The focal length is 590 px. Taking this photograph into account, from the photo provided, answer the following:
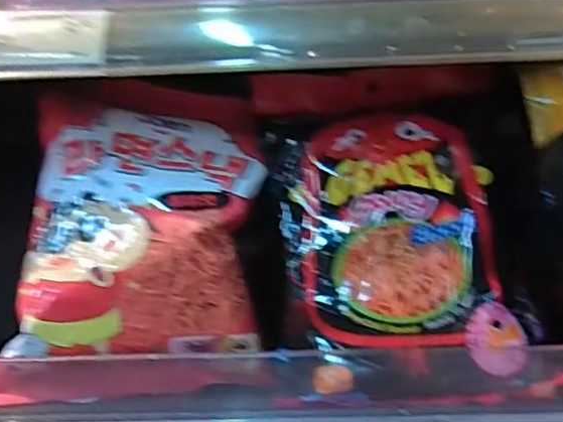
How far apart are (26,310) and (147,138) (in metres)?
0.120

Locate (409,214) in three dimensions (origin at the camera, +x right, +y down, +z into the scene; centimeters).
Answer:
(7.2, 0.2, 33.2)

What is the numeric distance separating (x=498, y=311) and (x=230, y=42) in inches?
8.17

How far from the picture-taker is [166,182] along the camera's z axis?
0.346m

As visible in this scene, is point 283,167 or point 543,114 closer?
point 543,114

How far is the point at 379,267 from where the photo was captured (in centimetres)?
32.4

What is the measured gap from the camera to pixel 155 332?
0.336 m

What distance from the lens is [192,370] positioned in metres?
0.346

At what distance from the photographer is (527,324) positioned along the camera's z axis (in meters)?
0.325

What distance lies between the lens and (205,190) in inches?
13.59

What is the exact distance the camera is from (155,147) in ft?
1.192

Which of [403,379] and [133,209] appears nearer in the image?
[403,379]

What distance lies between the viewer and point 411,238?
12.90 inches

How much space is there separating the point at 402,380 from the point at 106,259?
172mm

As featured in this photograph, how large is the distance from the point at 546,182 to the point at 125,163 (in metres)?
0.241

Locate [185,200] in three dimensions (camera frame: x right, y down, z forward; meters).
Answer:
(-0.054, -0.006, 0.340)

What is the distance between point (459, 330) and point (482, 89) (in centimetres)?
14.0

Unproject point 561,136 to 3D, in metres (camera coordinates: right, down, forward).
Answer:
(0.149, -0.040, 0.310)

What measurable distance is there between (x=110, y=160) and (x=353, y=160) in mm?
142

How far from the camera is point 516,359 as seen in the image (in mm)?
314
